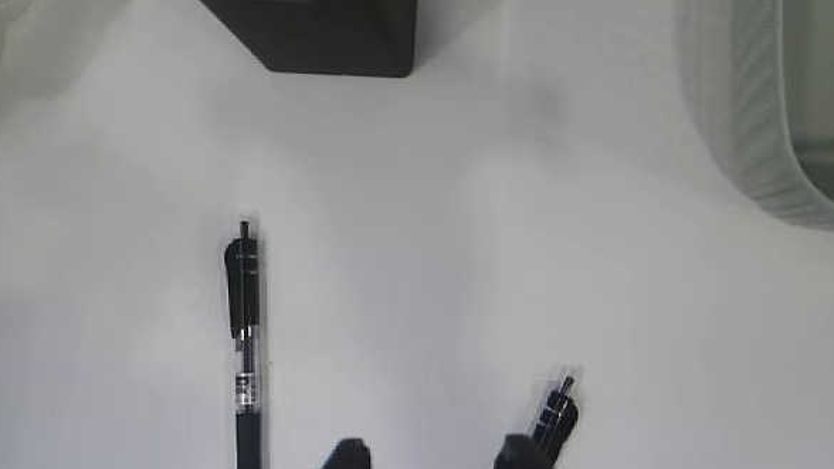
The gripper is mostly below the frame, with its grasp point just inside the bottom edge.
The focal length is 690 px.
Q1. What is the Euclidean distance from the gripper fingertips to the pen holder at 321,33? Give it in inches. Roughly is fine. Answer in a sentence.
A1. It measures 9 inches.

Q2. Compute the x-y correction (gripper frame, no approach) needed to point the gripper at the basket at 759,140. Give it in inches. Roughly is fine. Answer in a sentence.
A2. Shift 5 inches right and 1 inch up.

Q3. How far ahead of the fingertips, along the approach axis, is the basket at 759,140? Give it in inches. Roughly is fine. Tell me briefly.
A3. 6 inches along the approach axis.

